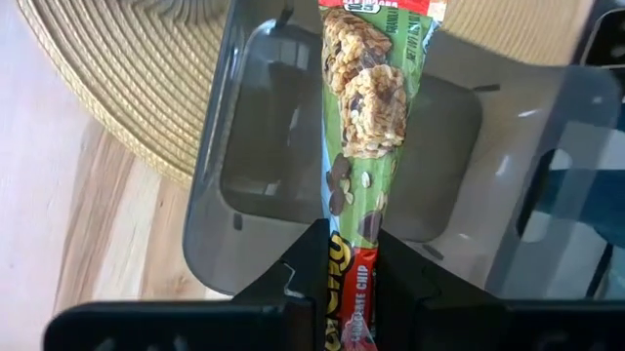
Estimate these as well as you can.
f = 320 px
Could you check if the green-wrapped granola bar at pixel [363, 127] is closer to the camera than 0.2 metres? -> yes
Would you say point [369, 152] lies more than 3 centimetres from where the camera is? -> yes
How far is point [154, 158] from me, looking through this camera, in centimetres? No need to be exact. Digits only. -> 18
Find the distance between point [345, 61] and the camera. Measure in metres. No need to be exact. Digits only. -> 0.09
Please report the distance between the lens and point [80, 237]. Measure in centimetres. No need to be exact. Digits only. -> 18
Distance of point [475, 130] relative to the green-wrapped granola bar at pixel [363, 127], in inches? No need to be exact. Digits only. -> 7
